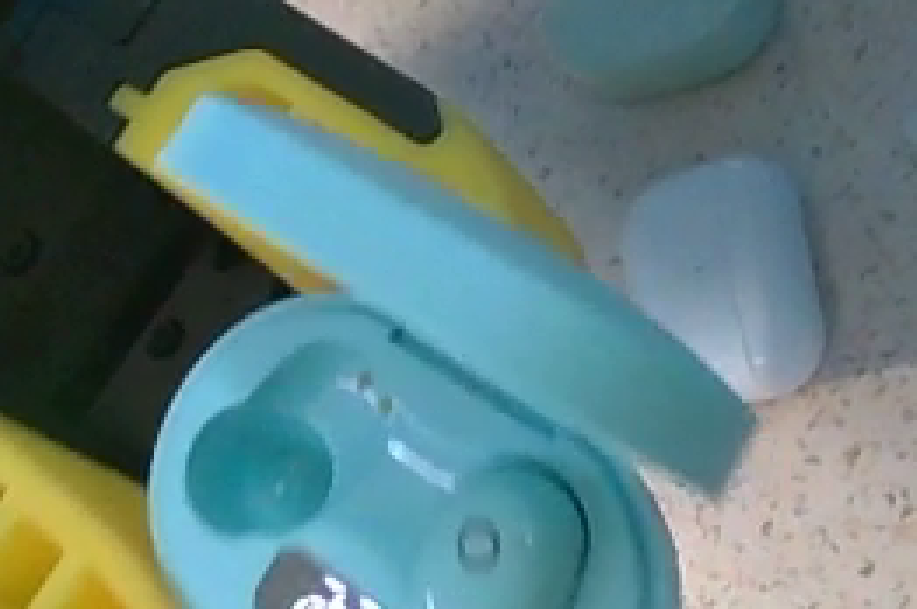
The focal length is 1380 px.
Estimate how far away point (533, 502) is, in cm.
12.5
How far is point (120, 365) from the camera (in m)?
0.20
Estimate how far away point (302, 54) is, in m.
0.16
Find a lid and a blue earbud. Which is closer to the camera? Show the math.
Lid: at (481, 292), depth ≈ 10.0 cm
Blue earbud: at (502, 554), depth ≈ 12.3 cm
Comparison: 10.0 < 12.3
Answer: lid
